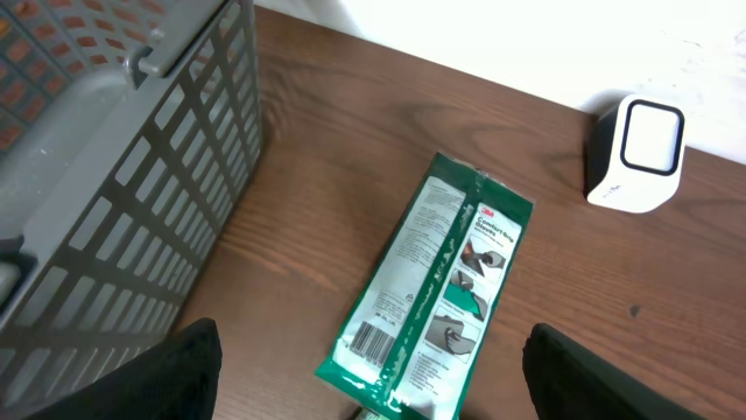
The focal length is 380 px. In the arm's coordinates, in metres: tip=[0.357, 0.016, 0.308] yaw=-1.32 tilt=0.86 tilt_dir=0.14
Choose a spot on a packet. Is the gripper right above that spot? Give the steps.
Packet: at (398, 363)
Spot straight below the gripper: (331, 362)
Gap right in the image ≈ 0.063 m
Gap up in the image ≈ 0.000 m
Image right, in the arm's axes = (cos(yaw), sin(yaw)) = (cos(-1.32), sin(-1.32)) = (0.248, -0.969)
Image up, in the arm's axes = (-sin(yaw), cos(yaw)) = (0.969, 0.248)
Move = gap right × image right + gap up × image up = 0.063 × (0.248, -0.969) + 0.000 × (0.969, 0.248) = (0.016, -0.061) m
Goal = tip + move = (0.357, 0.016) + (0.016, -0.061) = (0.373, -0.045) m
Length of the move = √(0.016² + (-0.061)²) = 0.063 m
Lined up (within 0.02 m)? 0.063 ≥ 0.02, so no
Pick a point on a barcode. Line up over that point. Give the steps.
Barcode: at (371, 344)
Spot straight below the gripper: (331, 362)
Gap right in the image ≈ 0.037 m
Gap up in the image ≈ 0.016 m
Image right, in the arm's axes = (cos(yaw), sin(yaw)) = (cos(-1.32), sin(-1.32)) = (0.248, -0.969)
Image up, in the arm's axes = (-sin(yaw), cos(yaw)) = (0.969, 0.248)
Move = gap right × image right + gap up × image up = 0.037 × (0.248, -0.969) + 0.016 × (0.969, 0.248) = (0.025, -0.032) m
Goal = tip + move = (0.357, 0.016) + (0.025, -0.032) = (0.382, -0.016) m
Length of the move = √(0.025² + (-0.032)²) = 0.041 m
Lined up before the move (within 0.02 m)? 0.041 ≥ 0.02, so no
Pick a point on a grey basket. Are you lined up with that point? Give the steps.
Grey basket: at (122, 226)
Spot straight below the gripper: (331, 362)
Gap right in the image ≈ -0.126 m
Gap up in the image ≈ 0.064 m
Image right, in the arm's axes = (cos(yaw), sin(yaw)) = (cos(-1.32), sin(-1.32)) = (0.248, -0.969)
Image up, in the arm's axes = (-sin(yaw), cos(yaw)) = (0.969, 0.248)
Move = gap right × image right + gap up × image up = -0.126 × (0.248, -0.969) + 0.064 × (0.969, 0.248) = (0.031, 0.138) m
Goal = tip + move = (0.357, 0.016) + (0.031, 0.138) = (0.388, 0.154) m
Length of the move = √(0.031² + 0.138²) = 0.141 m
Lined up (within 0.02 m)? 0.141 ≥ 0.02, so no
